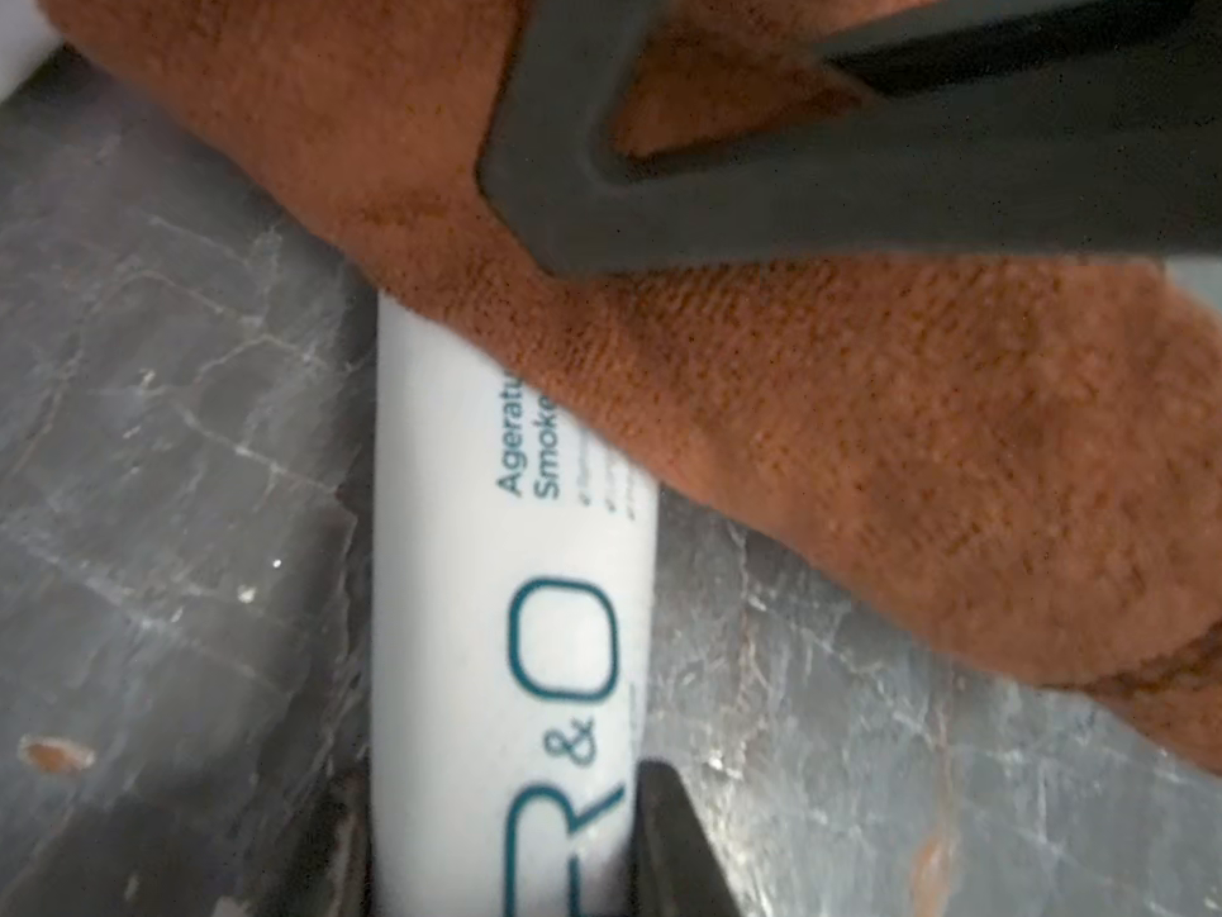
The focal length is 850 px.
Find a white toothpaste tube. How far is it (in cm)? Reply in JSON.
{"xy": [516, 512], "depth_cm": 9.3}
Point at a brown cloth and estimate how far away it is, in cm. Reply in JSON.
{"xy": [1056, 469], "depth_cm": 8.4}
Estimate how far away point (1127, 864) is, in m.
0.127
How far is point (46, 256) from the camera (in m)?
0.107
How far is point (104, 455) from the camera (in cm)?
10.1
